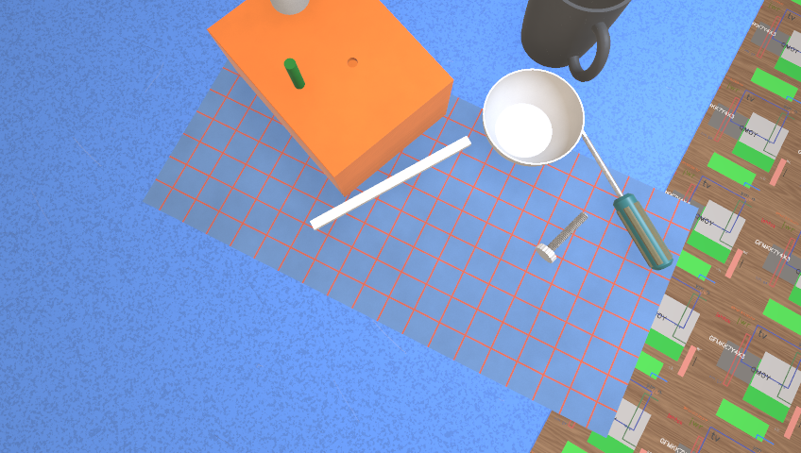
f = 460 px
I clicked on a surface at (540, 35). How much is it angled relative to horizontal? Approximately 86 degrees
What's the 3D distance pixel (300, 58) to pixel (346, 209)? Approximately 13 cm
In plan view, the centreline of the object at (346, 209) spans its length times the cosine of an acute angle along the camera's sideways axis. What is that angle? Approximately 29 degrees
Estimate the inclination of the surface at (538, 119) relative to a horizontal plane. Approximately 0 degrees
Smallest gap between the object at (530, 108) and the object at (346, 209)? Approximately 2 cm
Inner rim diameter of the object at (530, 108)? Approximately 8 cm
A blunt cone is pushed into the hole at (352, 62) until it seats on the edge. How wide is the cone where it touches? Approximately 1 cm
